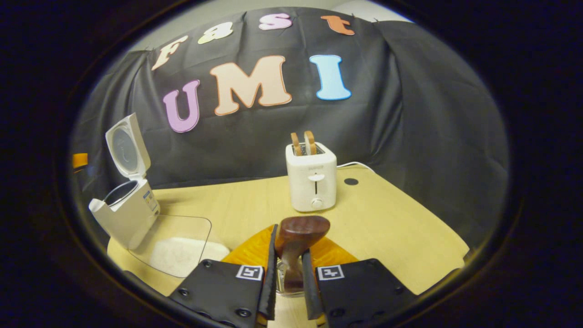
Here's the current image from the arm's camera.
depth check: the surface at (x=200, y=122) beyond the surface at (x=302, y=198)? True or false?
true
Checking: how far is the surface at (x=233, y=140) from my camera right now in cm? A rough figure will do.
62
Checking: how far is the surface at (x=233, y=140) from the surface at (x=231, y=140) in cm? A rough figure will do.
1
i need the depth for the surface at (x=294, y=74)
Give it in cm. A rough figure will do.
55
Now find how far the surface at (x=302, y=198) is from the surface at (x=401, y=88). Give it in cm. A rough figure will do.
87
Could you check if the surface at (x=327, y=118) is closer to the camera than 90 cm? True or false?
true
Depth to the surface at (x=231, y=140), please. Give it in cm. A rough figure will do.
62
